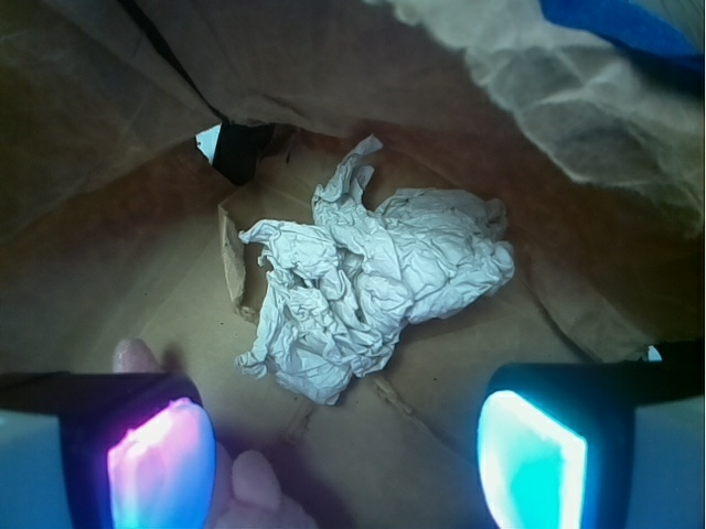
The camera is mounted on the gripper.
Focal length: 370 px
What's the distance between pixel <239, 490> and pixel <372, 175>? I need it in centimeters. approx. 10cm
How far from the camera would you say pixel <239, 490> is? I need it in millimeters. approx. 90mm
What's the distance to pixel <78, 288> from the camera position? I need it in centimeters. approx. 12cm
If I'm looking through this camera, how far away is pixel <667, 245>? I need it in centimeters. approx. 7cm
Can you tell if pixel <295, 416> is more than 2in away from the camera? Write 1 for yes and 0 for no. 1
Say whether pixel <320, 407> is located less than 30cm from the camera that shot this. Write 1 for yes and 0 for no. 1
